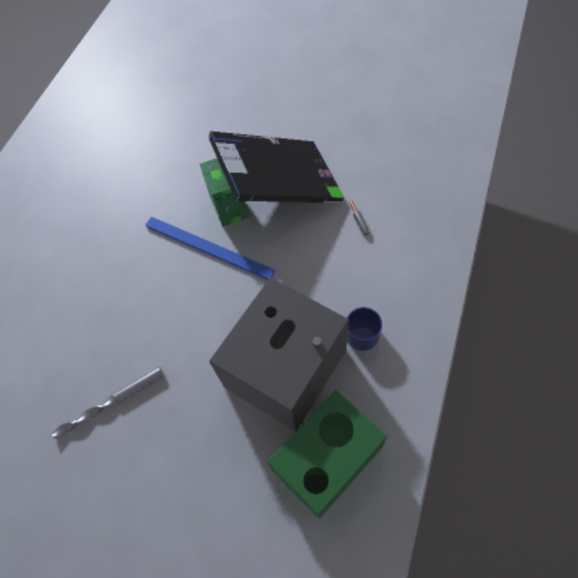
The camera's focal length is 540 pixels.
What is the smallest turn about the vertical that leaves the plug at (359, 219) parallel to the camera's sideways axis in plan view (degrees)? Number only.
71
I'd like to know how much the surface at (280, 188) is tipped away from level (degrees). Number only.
30
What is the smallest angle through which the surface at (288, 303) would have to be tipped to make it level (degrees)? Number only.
0
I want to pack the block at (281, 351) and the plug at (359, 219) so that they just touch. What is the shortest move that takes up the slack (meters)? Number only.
0.123
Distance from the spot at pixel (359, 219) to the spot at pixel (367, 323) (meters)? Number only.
0.123
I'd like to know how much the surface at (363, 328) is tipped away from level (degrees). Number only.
0
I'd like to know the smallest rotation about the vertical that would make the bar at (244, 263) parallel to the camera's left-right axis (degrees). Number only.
28
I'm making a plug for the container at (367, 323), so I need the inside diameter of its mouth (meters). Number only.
0.032
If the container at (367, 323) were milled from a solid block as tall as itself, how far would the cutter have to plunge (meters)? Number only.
0.021
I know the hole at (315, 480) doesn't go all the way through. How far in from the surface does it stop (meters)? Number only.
0.039
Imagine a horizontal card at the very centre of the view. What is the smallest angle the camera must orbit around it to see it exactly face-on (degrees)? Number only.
27
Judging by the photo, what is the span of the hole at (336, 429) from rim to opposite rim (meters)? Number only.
0.029
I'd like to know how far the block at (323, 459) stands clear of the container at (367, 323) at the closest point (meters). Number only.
0.059
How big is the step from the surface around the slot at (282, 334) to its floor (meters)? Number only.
0.014
